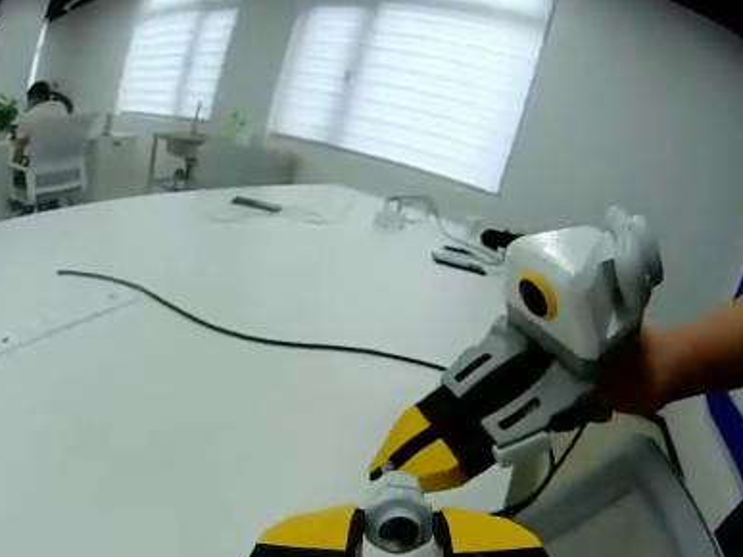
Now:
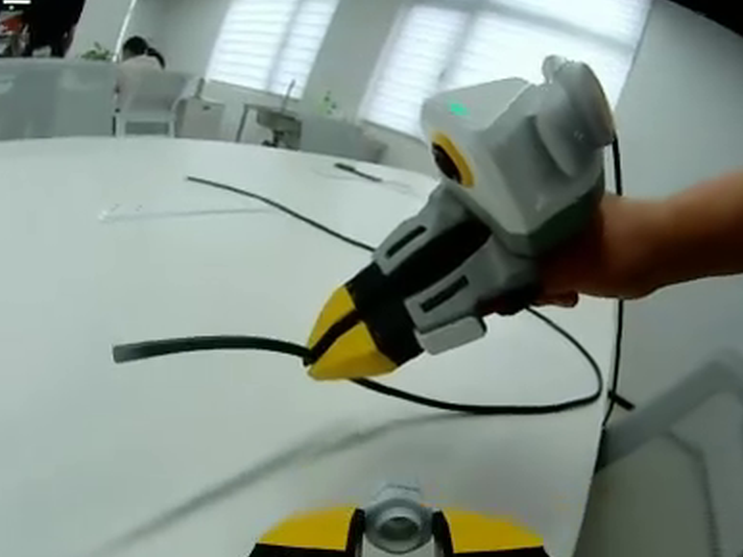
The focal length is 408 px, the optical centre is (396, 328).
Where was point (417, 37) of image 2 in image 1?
[319, 39]
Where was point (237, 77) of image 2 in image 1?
[144, 105]
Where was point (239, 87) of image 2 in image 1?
[147, 115]
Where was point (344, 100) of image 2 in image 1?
[252, 115]
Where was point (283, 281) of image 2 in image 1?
[132, 417]
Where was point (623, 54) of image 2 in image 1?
[534, 30]
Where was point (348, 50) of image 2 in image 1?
[251, 63]
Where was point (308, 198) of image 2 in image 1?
[185, 267]
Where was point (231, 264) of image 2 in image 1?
[83, 404]
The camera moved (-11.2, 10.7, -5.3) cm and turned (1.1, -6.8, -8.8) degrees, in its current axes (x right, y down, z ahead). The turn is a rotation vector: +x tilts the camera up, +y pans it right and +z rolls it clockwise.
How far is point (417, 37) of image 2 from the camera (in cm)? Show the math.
Same point in image 1: (319, 39)
Lens distortion: too large to triangulate
Depth by eye ~ 252.0 cm
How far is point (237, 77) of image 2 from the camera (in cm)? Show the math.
Same point in image 1: (144, 105)
Lens distortion: too large to triangulate
Depth by eye ~ 353.5 cm
